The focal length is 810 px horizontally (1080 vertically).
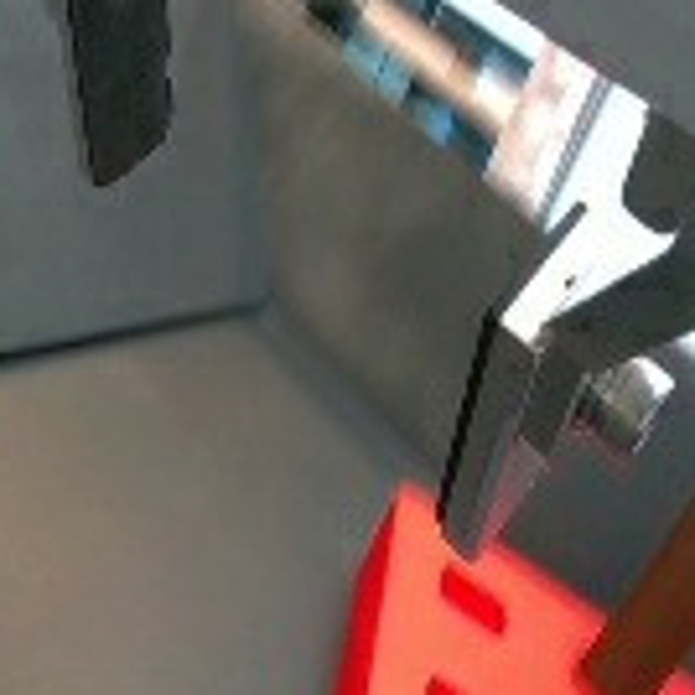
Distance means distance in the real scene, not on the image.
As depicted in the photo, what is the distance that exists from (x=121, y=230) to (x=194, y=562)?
193mm

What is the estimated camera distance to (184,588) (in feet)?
1.253

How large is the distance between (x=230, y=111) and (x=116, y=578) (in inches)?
13.65

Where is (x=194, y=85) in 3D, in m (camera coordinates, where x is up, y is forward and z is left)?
(0.143, 0.600, 0.113)

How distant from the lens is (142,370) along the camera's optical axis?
1.616ft

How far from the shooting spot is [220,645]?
0.368 m

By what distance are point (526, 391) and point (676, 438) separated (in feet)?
1.459

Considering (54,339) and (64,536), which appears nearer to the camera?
(64,536)

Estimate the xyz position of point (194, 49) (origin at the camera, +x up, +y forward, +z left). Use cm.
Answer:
(16.5, 60.6, 11.4)

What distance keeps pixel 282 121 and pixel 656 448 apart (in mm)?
320

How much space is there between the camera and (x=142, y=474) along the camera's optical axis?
0.424 meters

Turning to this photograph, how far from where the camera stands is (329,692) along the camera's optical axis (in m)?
0.385

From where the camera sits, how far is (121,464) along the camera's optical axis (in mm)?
421

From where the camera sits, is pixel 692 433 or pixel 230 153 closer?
pixel 692 433

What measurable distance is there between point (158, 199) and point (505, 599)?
0.985 ft

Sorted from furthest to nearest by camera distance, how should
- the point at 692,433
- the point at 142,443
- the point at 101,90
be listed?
the point at 692,433 → the point at 142,443 → the point at 101,90

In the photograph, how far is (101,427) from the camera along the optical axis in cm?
43.3

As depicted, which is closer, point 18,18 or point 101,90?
point 101,90

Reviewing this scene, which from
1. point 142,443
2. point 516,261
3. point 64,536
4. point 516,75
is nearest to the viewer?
point 64,536

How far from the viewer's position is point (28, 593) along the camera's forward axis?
1.083 ft

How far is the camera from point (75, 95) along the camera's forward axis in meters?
0.151

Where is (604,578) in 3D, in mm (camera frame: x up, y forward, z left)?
(-111, 529, -162)

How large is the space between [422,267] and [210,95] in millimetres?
185
